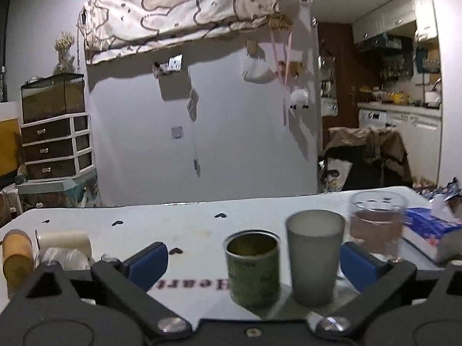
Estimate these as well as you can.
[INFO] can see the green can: Yes
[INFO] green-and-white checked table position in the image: Not in the image
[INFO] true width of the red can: No red can visible
